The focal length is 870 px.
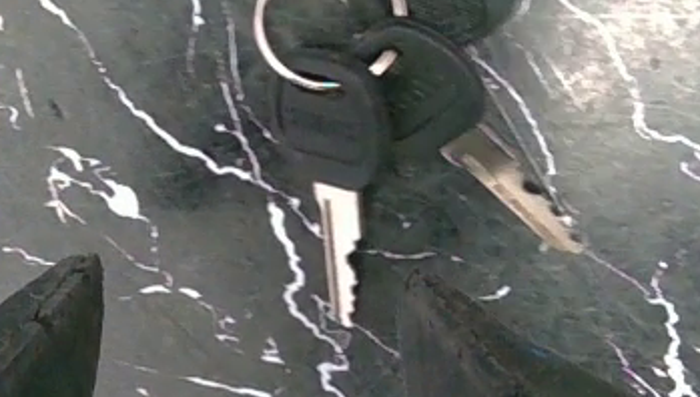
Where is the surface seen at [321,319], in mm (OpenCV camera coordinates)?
(-6, 23, 167)

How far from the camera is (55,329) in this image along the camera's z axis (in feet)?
0.372

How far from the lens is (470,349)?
4.11 inches

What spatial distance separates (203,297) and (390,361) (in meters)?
0.038

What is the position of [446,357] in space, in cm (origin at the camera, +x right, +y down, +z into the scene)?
(1.2, 2.0, 11.2)

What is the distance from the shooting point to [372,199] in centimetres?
15.7

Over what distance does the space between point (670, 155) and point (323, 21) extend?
0.203 ft

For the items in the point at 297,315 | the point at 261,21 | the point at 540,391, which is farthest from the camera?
the point at 297,315

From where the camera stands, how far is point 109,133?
15.5cm

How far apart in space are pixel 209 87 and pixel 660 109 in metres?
0.075

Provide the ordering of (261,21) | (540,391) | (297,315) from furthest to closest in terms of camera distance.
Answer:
(297,315)
(261,21)
(540,391)

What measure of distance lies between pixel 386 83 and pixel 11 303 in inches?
2.74

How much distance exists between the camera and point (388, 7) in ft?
0.465

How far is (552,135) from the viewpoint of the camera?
0.150 meters

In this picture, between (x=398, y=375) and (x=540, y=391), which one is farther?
(x=398, y=375)

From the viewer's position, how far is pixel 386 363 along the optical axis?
0.170 meters

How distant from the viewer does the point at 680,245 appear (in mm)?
156

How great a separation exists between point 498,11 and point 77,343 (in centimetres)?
8.3

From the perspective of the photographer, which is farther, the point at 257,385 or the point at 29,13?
the point at 257,385

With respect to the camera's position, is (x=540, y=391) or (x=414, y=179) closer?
(x=540, y=391)

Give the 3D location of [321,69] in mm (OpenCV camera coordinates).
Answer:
(-5, -21, 143)

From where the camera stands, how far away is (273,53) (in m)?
0.146

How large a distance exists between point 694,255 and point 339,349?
66mm
